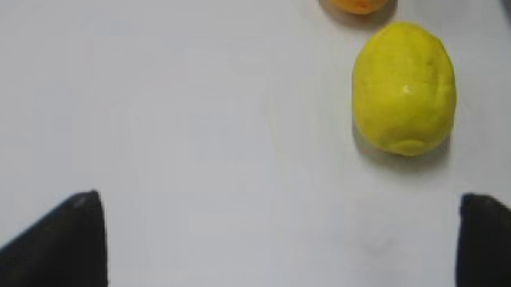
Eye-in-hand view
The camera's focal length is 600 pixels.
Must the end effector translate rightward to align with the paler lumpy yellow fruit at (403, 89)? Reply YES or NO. YES
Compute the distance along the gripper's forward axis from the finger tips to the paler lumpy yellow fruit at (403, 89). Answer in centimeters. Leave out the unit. 17.0
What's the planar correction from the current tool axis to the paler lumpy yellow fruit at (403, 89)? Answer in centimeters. right: 6.2, down: 3.4
